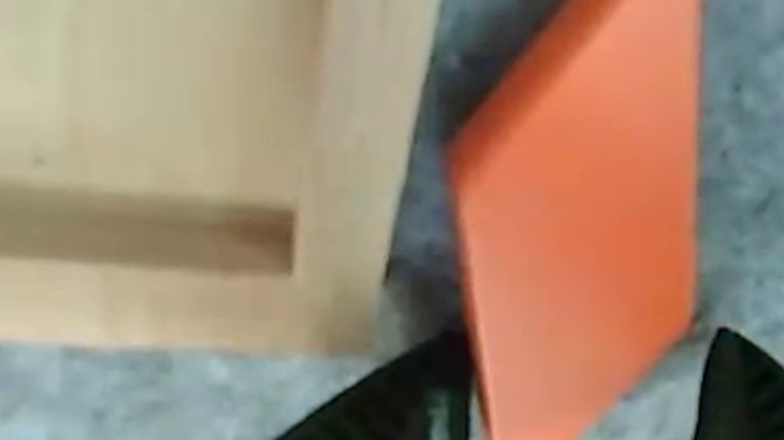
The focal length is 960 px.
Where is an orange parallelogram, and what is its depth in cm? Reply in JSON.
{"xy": [586, 216], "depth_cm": 10.1}
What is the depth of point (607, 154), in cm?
9.8
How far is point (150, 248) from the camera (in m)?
0.094
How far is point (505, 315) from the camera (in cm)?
10.5
